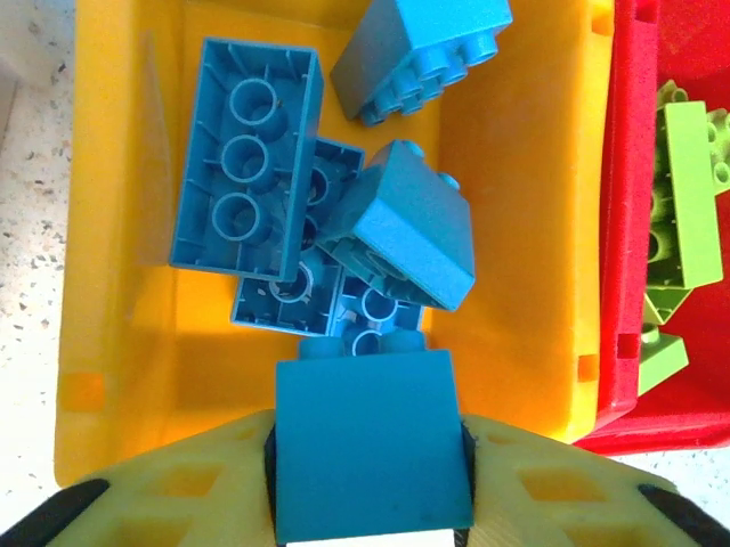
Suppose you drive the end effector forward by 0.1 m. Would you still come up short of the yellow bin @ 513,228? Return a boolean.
False

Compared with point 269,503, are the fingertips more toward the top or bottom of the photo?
Top

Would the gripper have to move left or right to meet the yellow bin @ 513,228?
right

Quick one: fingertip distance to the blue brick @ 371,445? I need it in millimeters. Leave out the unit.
20

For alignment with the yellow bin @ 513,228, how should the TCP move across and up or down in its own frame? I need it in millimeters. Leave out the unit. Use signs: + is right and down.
(41, -26)

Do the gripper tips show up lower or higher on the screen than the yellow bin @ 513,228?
Lower

